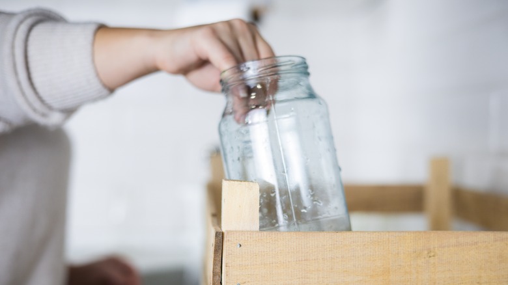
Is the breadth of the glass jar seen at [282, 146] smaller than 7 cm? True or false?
False
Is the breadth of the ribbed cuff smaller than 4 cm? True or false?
False
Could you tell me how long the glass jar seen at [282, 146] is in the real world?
16.2 cm
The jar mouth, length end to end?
7.9 cm
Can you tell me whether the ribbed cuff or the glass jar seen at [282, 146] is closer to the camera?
The glass jar
